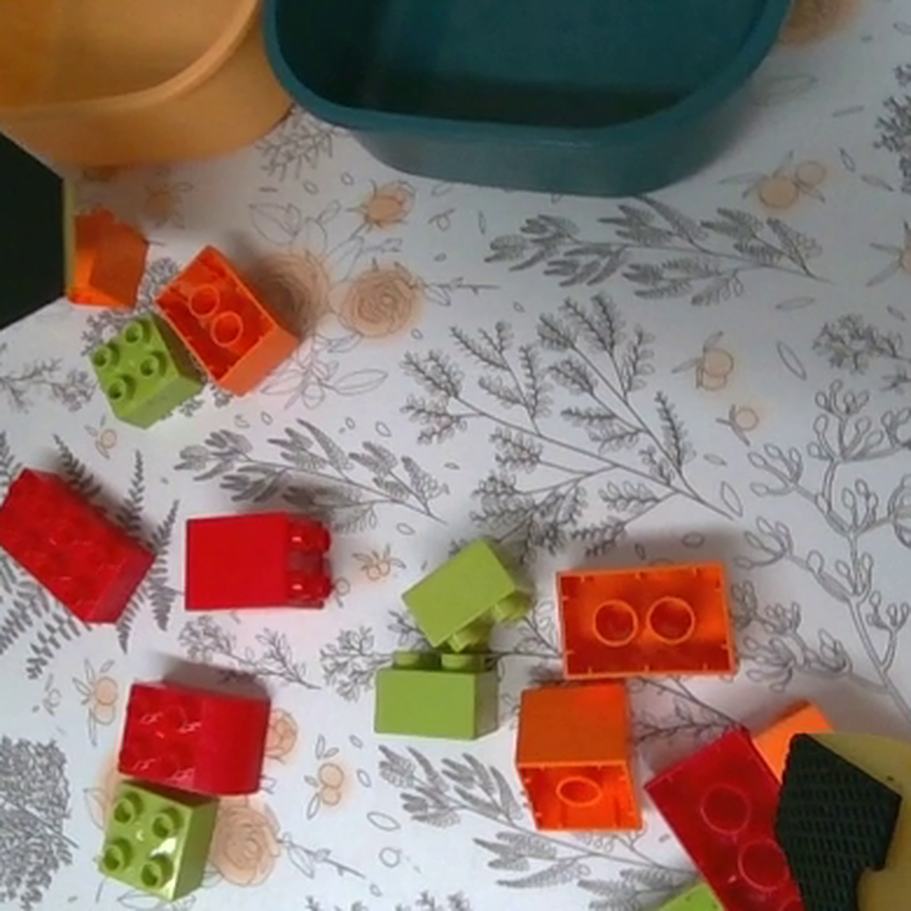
Prompt: Which way along the image's horizontal axis does the orange brick near (x=573, y=767) need to go to meet the red lego near (x=50, y=529)? Choose left or right.
[A] left
[B] right
Response: [A]

Prompt: The red lego near (x=50, y=529) needs to end up where the dark teal tub near (x=517, y=31) is; how far left/right, up/down and forward/back should it go by the camera's axes?
[A] left by 7.0 inches / down by 7.3 inches / back by 0.5 inches
[B] left by 7.0 inches / up by 7.3 inches / back by 0.5 inches
[C] right by 7.0 inches / up by 7.3 inches / back by 0.5 inches
[D] right by 7.0 inches / down by 7.3 inches / back by 0.5 inches
Response: [C]

Prompt: Is the red lego near (x=50, y=529) thinner than 2 inches across?
[A] No
[B] Yes
Response: [B]

Prompt: In the robot's view, is the orange brick near (x=573, y=767) narrower than 0.54 inches?
[A] Yes
[B] No
Response: [B]

